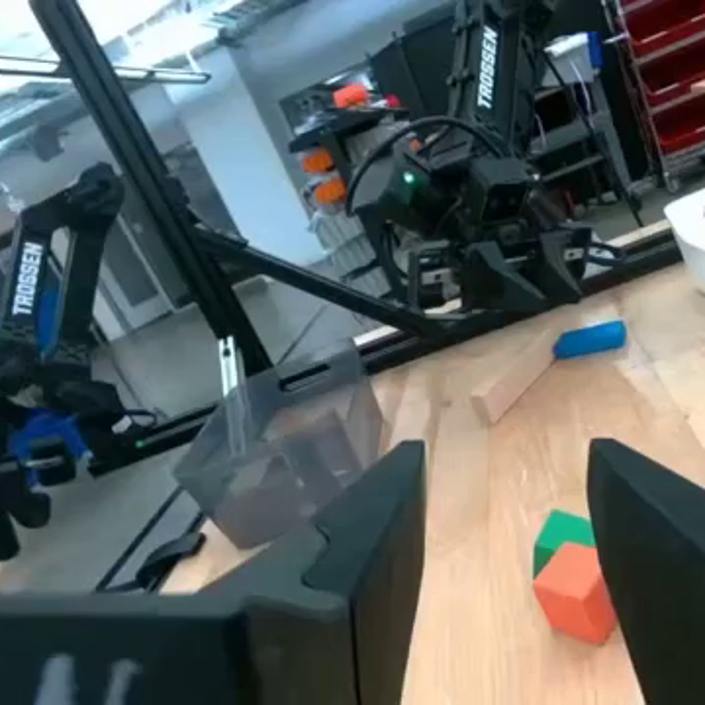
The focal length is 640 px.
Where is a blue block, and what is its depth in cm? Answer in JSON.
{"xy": [600, 339], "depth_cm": 55.5}
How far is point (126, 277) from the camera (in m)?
4.674
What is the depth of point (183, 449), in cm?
82.9
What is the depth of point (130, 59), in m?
4.221
